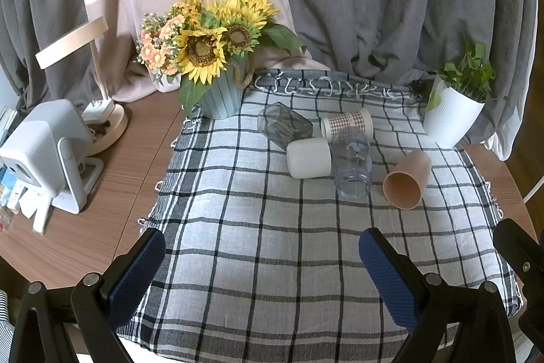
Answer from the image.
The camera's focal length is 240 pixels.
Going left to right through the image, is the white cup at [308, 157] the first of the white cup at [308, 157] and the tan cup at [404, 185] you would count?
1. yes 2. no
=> 1
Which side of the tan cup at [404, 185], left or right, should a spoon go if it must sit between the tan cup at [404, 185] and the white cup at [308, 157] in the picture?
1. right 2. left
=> 2
